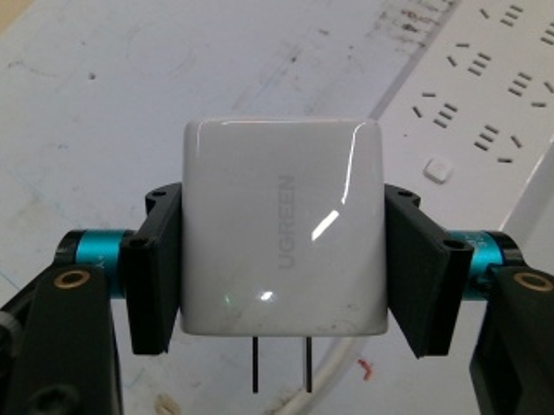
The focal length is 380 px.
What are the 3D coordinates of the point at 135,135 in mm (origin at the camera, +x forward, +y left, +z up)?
(255, 99, 50)

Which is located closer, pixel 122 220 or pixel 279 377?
pixel 279 377

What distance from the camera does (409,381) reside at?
0.212 meters

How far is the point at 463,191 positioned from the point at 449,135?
0.110 ft

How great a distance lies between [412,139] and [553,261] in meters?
0.109

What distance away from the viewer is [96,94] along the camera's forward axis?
26.5cm

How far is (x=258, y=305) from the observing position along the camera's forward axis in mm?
89

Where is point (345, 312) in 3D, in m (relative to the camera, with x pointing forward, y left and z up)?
(0.090, -0.016, -0.025)

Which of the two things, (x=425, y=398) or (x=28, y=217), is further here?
(x=28, y=217)

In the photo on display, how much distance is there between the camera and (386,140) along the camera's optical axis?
22.1cm

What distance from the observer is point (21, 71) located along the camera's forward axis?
27.1 cm

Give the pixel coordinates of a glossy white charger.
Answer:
[283,237]

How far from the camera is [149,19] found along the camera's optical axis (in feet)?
0.929

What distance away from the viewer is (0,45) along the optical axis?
278 mm

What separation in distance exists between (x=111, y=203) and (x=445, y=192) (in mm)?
203

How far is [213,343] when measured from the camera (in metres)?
0.217

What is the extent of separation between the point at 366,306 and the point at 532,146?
18.7 cm

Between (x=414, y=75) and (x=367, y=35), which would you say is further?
(x=367, y=35)
